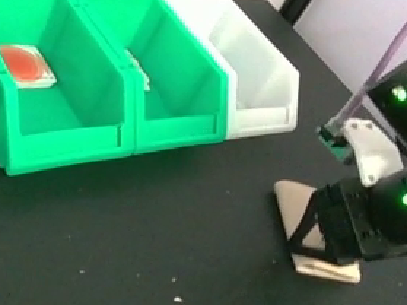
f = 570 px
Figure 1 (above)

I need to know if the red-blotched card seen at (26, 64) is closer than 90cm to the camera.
Yes.

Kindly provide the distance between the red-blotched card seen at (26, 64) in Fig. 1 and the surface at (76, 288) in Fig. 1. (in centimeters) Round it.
24cm.

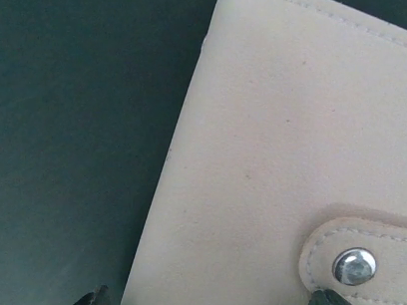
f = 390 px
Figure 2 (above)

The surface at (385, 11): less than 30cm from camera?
Yes.

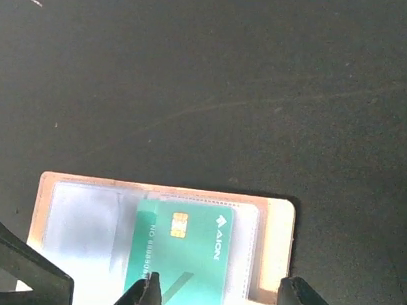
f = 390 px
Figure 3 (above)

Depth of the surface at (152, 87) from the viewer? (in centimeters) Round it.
22cm.

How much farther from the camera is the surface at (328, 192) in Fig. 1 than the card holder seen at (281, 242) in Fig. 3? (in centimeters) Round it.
32cm.

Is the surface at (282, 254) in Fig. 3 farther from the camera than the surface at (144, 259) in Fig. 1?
No.

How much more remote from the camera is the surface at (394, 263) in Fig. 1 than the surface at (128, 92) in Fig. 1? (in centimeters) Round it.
14cm.

